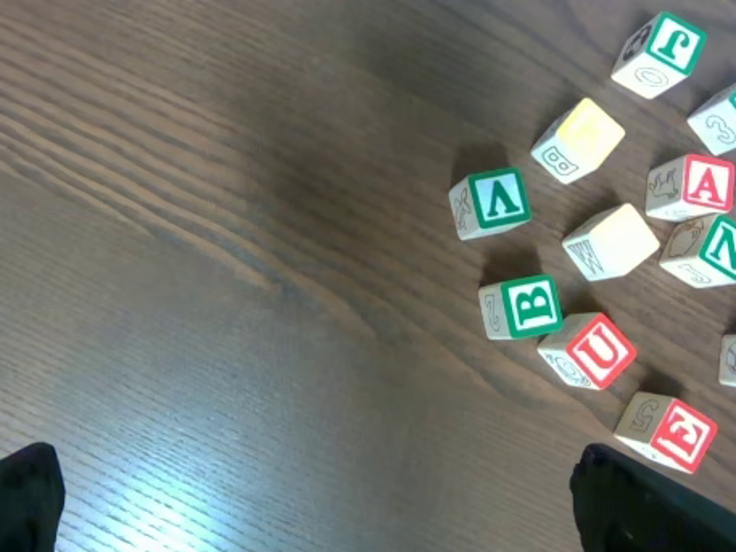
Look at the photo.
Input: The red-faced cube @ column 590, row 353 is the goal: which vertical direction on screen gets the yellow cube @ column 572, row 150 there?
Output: down
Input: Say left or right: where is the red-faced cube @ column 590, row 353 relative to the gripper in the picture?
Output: right
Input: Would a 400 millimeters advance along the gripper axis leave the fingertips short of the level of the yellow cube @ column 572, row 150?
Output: no
